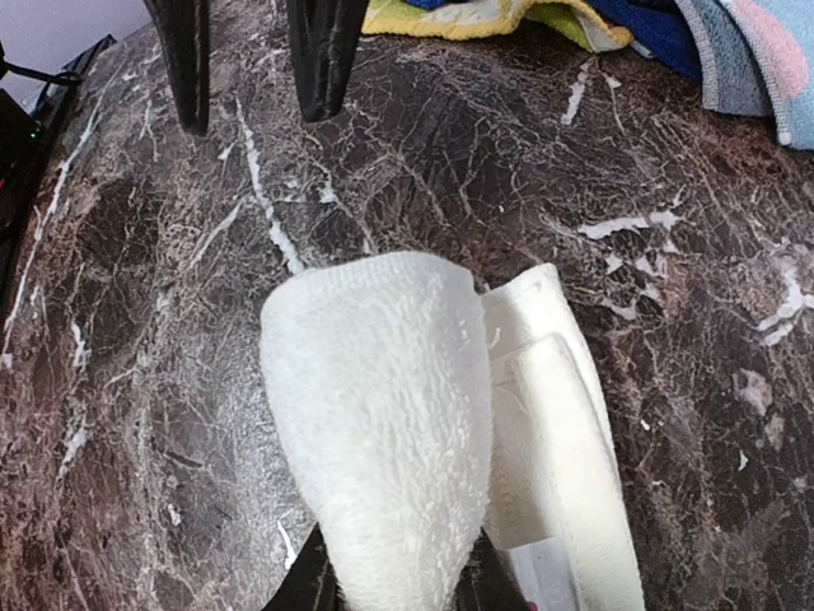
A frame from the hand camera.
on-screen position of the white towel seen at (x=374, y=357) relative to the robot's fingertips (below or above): above
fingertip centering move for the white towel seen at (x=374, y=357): 0.004 meters left, 0.047 meters up
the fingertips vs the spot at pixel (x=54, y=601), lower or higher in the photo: higher
